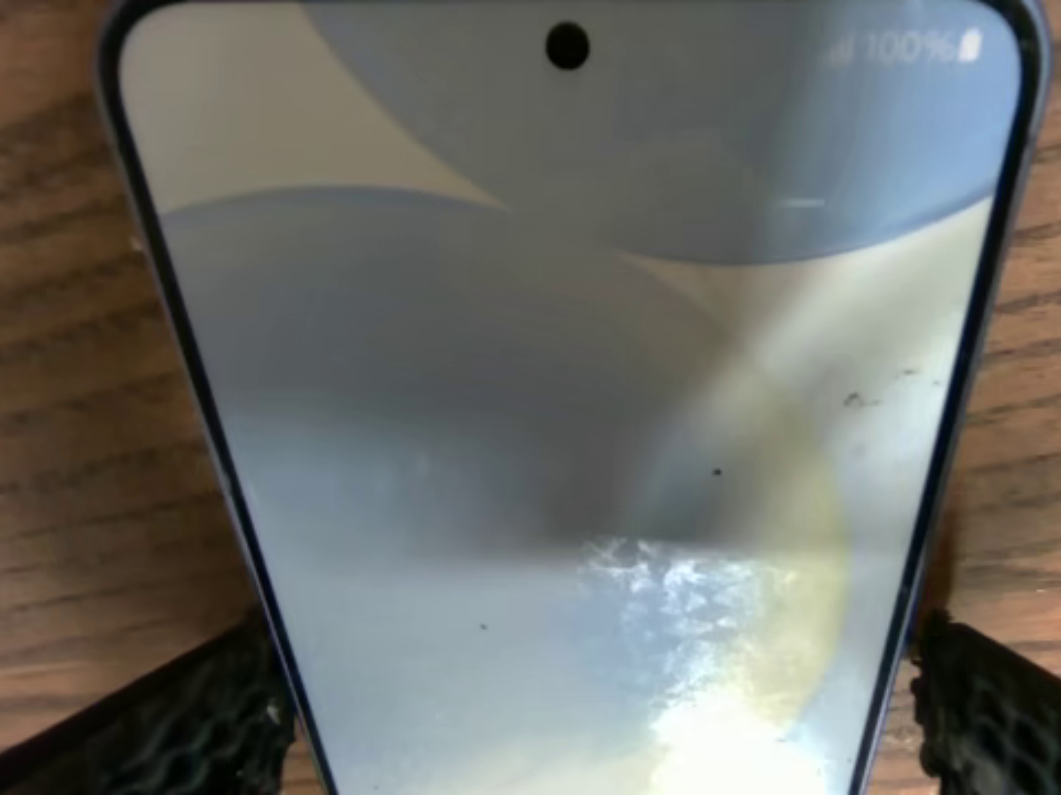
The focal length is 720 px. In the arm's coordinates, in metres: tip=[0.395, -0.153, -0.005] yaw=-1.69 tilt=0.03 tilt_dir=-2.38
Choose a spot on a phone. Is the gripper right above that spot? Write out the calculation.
Phone: pixel (575, 241)
Spot straight below the gripper: (606, 652)
Offset right in the picture ≈ -0.003 m
Offset up in the picture ≈ 0.056 m
Picture right, in the arm's axes = (cos(yaw), sin(yaw)) = (cos(-1.69), sin(-1.69)) = (-0.119, -0.993)
Picture up, in the arm's axes = (-sin(yaw), cos(yaw)) = (0.993, -0.119)
Move = offset right * picture right + offset up * picture up = -0.003 * (-0.119, -0.993) + 0.056 * (0.993, -0.119) = (0.056, -0.004) m
Target = tip + move = (0.395, -0.153) + (0.056, -0.004) = (0.451, -0.157) m
Length of the move = sqrt(0.056^2 + (-0.004)^2) = 0.056 m
Lined up (within 0.02 m)? 0.056 >= 0.02, so no
